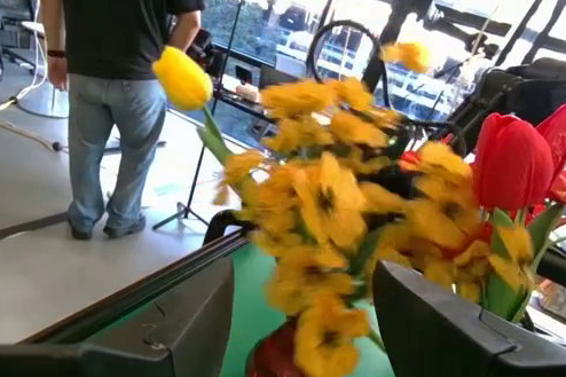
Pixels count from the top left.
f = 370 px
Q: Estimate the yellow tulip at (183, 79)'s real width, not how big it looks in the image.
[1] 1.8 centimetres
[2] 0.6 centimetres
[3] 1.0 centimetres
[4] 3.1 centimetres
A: [4] 3.1 centimetres
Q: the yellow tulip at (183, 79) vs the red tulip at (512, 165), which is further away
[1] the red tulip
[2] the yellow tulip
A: [2] the yellow tulip
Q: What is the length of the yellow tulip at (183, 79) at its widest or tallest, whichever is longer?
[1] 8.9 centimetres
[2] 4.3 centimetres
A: [2] 4.3 centimetres
